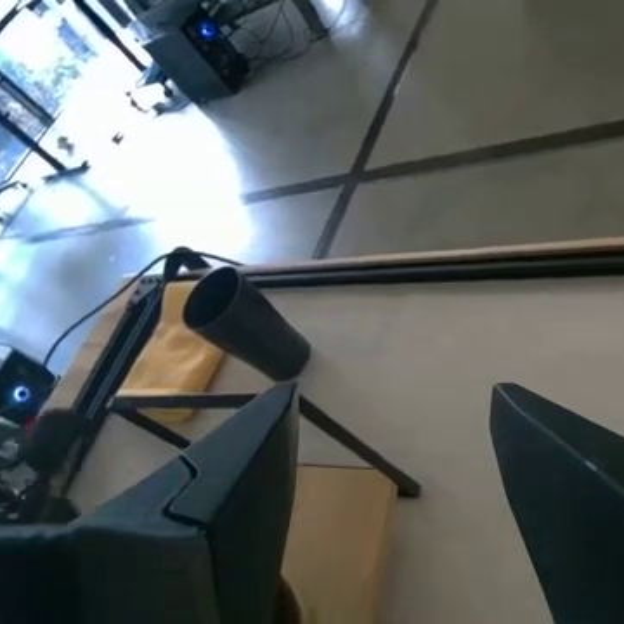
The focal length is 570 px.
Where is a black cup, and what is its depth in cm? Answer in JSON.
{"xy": [229, 312], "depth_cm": 53.8}
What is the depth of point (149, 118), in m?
4.367
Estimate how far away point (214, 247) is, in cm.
275.7
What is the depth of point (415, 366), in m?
0.552
